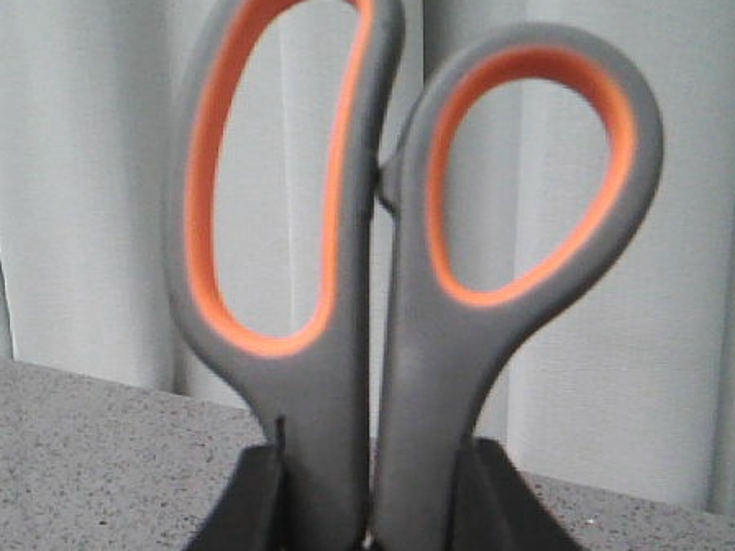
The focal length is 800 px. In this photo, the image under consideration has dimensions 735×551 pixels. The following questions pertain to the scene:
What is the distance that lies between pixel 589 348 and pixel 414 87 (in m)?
0.143

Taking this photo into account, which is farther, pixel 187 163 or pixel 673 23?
pixel 673 23

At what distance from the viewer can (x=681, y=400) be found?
362 mm

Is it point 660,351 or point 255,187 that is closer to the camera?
point 660,351

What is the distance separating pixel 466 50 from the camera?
0.127 meters

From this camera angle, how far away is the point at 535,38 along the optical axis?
124 mm

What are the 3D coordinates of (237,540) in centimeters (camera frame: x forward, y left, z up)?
(8.6, 1.4, -2.9)

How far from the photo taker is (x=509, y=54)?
124 millimetres

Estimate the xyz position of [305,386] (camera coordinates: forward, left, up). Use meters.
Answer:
(0.117, 0.009, -0.016)

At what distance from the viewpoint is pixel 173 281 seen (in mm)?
125

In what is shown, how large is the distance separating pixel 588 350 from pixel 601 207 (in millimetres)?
245

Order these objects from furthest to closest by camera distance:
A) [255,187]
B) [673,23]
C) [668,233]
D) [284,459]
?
[255,187] > [668,233] > [673,23] > [284,459]

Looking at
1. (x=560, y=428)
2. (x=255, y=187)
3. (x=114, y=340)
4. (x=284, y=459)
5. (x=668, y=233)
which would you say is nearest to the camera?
(x=284, y=459)

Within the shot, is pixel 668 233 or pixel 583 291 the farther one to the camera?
pixel 668 233

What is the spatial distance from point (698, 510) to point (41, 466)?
306mm

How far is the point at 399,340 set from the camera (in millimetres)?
118

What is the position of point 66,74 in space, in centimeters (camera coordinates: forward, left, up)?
(42.3, 15.7, 10.4)

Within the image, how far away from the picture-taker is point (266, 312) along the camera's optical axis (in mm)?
443

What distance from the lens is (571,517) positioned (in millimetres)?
355

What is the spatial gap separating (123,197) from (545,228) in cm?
23.2

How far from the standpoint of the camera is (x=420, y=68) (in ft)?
1.215

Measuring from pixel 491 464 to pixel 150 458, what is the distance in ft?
1.058

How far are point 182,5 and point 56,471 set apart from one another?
246 mm
